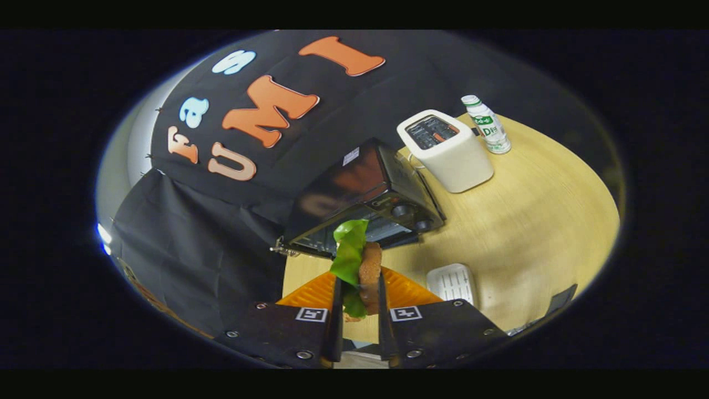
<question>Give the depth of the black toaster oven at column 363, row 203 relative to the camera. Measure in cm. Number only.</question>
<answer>28.3</answer>
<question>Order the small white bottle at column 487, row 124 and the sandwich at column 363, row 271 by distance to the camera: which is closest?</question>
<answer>sandwich</answer>
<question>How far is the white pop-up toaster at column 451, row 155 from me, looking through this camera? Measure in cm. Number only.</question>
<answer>27.8</answer>
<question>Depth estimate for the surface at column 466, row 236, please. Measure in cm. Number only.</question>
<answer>30.4</answer>
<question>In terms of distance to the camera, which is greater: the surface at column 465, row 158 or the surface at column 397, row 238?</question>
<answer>surface at column 397, row 238</answer>
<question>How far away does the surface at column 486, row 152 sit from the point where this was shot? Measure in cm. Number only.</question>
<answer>34.7</answer>
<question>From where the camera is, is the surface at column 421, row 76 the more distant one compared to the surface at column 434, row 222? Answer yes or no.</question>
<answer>Yes.</answer>
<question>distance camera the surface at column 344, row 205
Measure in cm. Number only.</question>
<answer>31.2</answer>
